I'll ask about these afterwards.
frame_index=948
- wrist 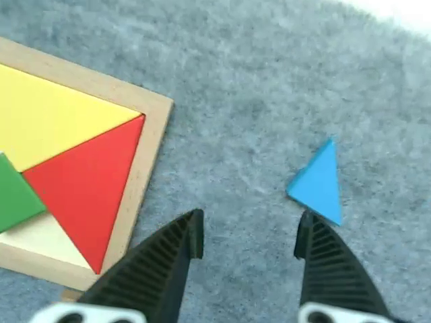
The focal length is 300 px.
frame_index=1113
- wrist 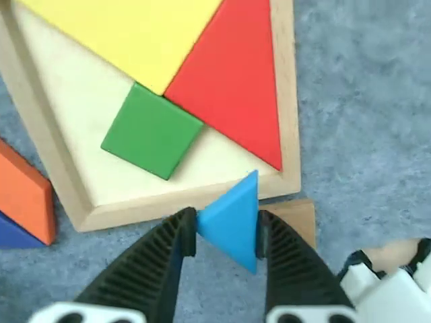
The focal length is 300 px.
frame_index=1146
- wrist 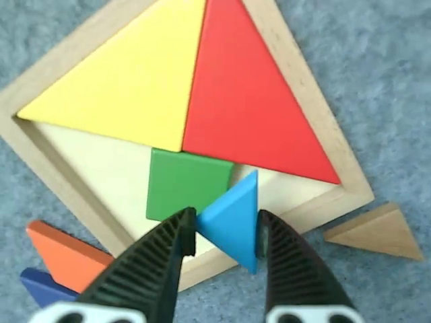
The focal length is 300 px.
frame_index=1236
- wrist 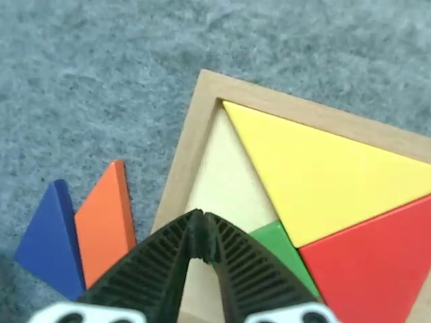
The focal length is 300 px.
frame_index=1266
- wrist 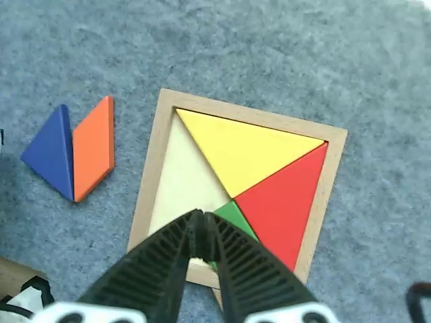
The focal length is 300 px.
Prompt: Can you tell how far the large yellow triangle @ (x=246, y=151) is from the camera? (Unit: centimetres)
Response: 19.0

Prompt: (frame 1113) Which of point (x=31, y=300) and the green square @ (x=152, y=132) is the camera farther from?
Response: point (x=31, y=300)

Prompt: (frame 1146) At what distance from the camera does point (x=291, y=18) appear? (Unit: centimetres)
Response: 11.2

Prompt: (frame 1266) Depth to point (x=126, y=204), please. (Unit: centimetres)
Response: 21.0

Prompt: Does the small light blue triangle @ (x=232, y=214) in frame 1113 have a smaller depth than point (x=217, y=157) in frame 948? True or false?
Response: true

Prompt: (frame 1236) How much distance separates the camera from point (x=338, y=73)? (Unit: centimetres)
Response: 12.4

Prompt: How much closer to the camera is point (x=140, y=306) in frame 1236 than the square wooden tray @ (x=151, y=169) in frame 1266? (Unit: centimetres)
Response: 12.3

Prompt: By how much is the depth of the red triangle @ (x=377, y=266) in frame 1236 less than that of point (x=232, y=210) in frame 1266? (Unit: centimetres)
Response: 7.6

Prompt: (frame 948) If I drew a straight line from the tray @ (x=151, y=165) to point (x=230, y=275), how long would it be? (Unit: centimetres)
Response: 8.1

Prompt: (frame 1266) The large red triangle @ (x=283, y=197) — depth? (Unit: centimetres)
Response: 19.1

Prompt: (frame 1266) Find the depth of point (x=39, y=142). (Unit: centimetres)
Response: 20.1

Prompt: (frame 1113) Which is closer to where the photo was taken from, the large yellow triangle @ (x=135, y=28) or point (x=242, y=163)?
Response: large yellow triangle @ (x=135, y=28)

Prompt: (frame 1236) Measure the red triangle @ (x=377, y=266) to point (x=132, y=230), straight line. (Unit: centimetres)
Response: 10.6

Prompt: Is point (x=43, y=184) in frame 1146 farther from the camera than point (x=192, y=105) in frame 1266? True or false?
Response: false

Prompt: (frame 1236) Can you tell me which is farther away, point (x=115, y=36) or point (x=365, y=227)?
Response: point (x=115, y=36)

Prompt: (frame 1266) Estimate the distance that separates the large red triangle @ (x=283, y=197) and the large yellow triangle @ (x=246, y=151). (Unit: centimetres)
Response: 3.7

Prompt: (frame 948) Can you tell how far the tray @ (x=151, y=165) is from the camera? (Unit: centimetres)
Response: 14.5

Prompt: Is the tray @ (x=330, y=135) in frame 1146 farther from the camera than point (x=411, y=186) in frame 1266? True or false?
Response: false

